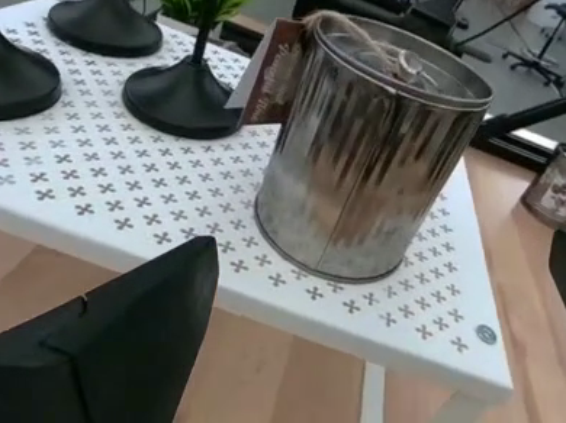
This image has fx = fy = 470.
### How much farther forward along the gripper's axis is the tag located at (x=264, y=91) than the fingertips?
10.4 cm

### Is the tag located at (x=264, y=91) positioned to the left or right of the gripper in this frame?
left

